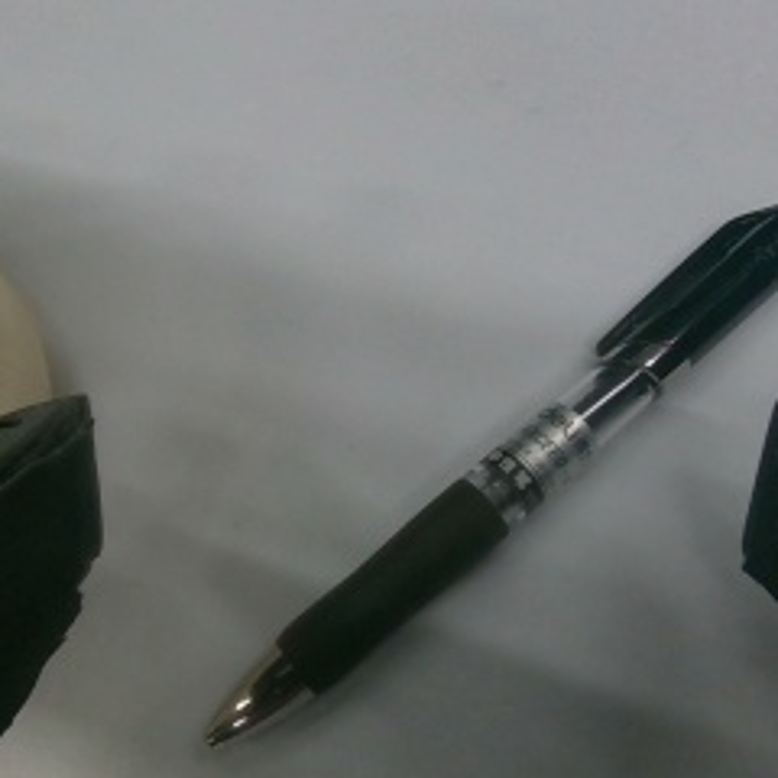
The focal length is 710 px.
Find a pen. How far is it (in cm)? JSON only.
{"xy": [734, 270], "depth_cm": 12.6}
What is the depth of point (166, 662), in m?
0.11
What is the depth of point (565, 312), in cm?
13.5
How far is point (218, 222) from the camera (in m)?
0.16
